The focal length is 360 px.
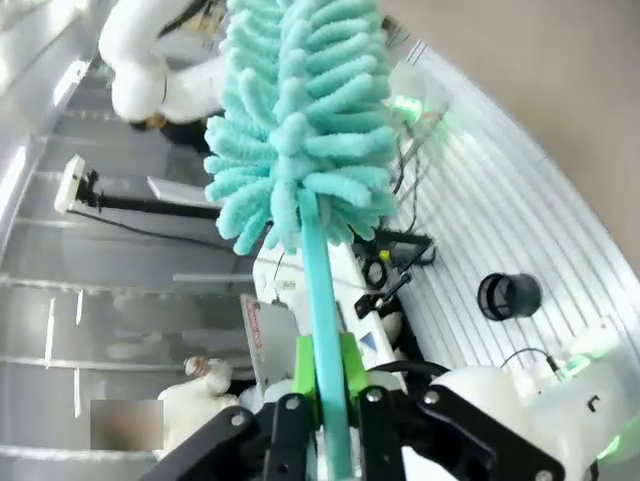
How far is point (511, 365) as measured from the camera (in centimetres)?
57.6

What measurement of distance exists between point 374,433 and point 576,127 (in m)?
0.494

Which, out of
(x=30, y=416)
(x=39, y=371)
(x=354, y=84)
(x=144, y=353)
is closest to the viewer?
(x=354, y=84)

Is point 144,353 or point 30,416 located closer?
point 30,416

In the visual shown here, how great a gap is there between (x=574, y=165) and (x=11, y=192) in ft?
11.163

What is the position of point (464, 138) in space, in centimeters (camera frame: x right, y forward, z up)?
(31.6, 72.6, 22.4)

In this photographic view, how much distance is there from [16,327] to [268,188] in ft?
8.422

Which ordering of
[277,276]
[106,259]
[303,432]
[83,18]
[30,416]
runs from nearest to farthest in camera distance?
[303,432], [277,276], [30,416], [106,259], [83,18]

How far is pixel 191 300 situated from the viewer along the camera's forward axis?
8.384ft

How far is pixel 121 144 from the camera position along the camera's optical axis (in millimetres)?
3174

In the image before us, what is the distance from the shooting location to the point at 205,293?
2654 millimetres

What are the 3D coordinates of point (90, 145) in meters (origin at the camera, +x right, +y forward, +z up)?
(-2.233, 2.954, 0.939)

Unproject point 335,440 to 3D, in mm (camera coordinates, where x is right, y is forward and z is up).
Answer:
(5, 100, -62)

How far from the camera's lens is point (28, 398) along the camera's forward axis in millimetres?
1477

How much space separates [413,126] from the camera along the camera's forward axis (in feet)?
2.771

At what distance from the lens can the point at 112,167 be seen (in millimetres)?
2952

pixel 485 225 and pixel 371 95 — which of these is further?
pixel 485 225

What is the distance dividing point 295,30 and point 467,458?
0.157 meters

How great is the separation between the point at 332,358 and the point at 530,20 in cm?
60.7

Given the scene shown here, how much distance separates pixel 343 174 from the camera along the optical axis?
0.124m

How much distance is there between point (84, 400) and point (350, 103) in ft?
7.646

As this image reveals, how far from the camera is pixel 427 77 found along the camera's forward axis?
2.693 feet

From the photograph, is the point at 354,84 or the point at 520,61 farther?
the point at 520,61
